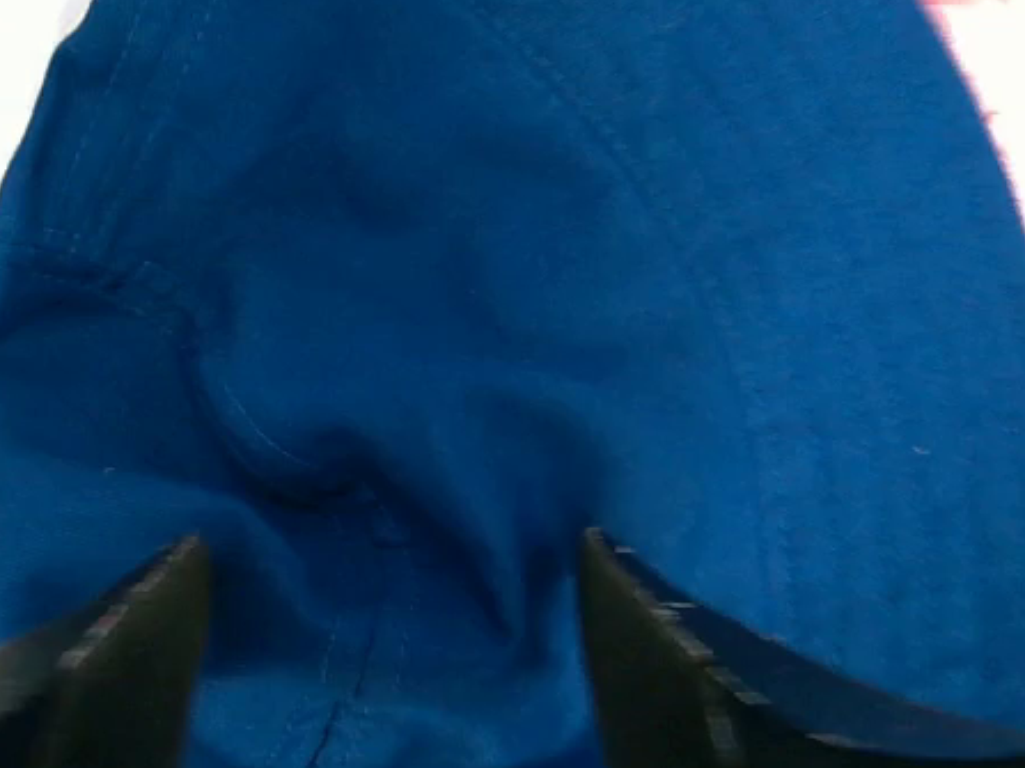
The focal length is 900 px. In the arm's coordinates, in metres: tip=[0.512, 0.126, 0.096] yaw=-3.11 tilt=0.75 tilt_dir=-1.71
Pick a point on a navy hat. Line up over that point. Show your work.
Navy hat: at (446, 228)
Where the gripper would land: (387, 545)
Offset right in the image: about 0.010 m
Offset up in the image: about 0.053 m
Image right, in the arm's axes = (cos(yaw), sin(yaw)) = (cos(-3.11), sin(-3.11)) = (-1.000, -0.032)
Image up, in the arm's axes = (-sin(yaw), cos(yaw)) = (0.032, -1.000)
Move = offset right * image right + offset up * image up = 0.010 * (-1.000, -0.032) + 0.053 * (0.032, -1.000) = (-0.008, -0.053) m
New position = tip + move = (0.512, 0.126) + (-0.008, -0.053) = (0.504, 0.073) m
Length of the move = sqrt((-0.008)^2 + (-0.053)^2) = 0.054 m
Lined up before moving (within 0.02 m)? 0.054 >= 0.02, so no
